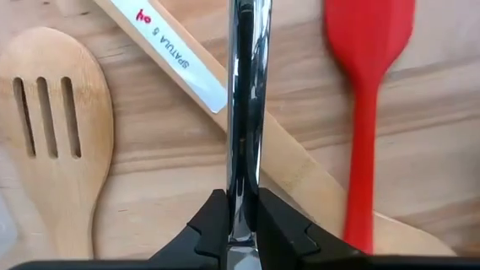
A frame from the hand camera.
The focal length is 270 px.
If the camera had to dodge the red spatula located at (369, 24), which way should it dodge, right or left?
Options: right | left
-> left
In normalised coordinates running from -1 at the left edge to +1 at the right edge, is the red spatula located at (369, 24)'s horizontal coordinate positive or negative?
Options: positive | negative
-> positive
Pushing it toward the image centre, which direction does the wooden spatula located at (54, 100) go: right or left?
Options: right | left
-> right
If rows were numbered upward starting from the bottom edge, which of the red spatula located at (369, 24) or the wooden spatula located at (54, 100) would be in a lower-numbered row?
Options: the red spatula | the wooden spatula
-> the wooden spatula
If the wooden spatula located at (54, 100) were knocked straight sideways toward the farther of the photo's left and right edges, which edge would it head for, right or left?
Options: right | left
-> right
